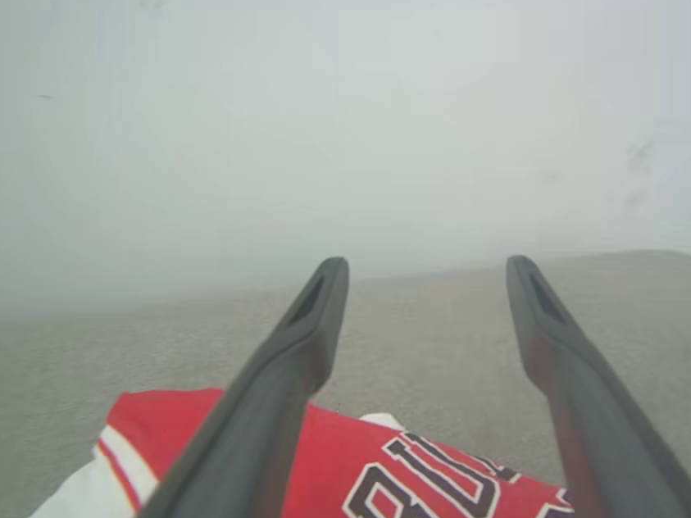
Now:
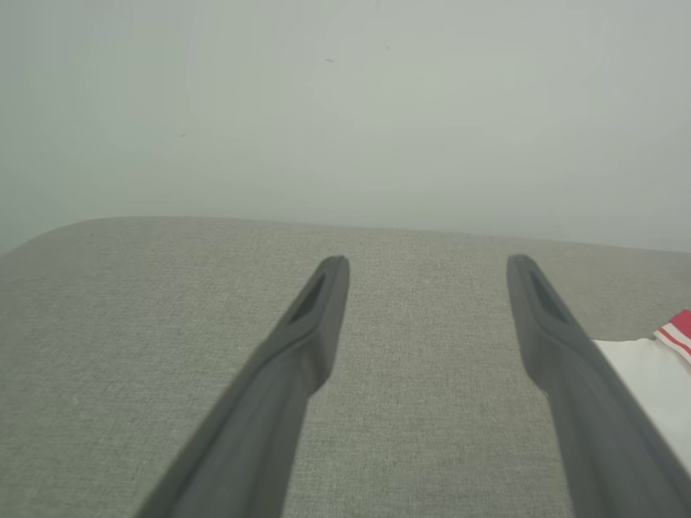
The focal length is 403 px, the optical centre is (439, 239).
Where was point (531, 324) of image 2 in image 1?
on the gripper
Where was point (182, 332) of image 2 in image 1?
out of view
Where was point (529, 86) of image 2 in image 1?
[313, 99]
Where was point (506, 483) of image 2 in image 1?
out of view
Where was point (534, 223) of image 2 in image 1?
[355, 250]
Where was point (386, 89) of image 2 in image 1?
[119, 116]
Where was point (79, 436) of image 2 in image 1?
out of view
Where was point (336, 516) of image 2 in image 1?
out of view
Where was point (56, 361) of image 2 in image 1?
out of view
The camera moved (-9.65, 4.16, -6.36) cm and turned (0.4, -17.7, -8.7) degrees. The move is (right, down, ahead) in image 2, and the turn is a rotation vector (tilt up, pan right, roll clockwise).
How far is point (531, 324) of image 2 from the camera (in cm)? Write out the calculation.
Match in image 1: it moves with the camera, so can't triangulate
Estimated depth ≈ 8.4 cm
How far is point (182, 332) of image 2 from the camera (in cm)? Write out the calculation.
Match in image 1: out of view, so can't triangulate
Estimated depth ≈ 28.2 cm
